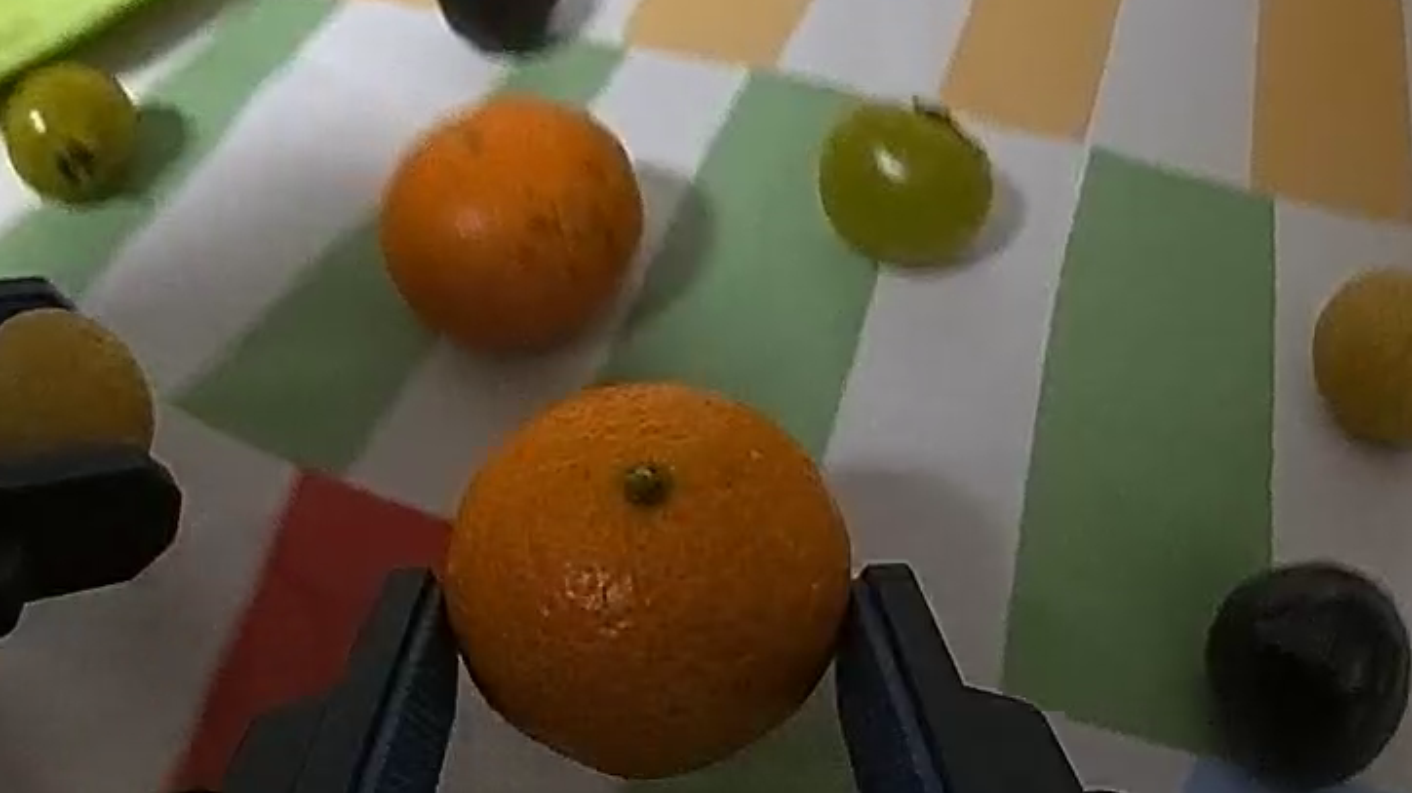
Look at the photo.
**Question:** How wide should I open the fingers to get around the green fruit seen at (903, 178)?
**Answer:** Around 1.1 in across.

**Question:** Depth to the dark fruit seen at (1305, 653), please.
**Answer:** Maybe 5.0 in.

